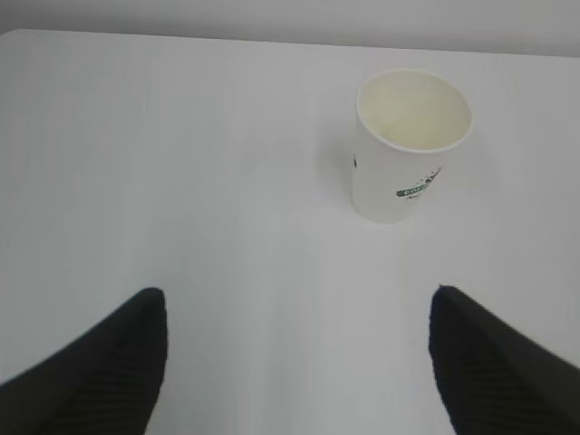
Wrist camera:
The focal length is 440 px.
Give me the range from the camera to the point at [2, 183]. 41.7 centimeters
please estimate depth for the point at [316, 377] 32.8 centimeters
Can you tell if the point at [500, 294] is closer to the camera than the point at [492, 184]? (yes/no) Yes
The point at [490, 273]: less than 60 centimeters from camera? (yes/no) Yes
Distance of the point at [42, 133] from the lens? 45.4 centimeters
